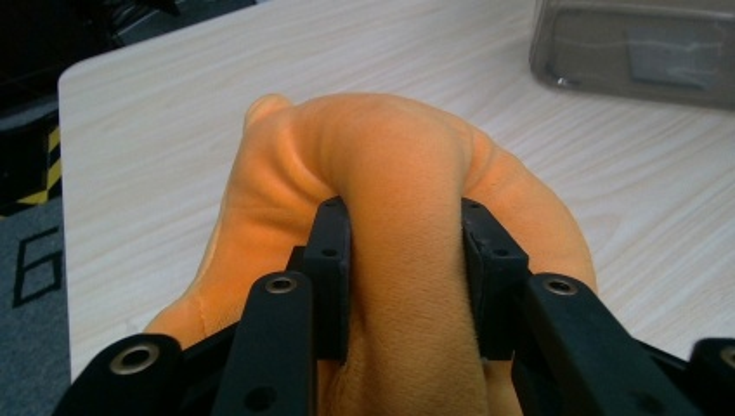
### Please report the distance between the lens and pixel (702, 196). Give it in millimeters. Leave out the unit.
222

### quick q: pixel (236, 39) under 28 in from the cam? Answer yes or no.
Yes.

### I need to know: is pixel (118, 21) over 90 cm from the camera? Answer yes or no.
Yes.

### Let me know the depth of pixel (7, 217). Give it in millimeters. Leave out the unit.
1075

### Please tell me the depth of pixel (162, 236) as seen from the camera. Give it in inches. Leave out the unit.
9.2

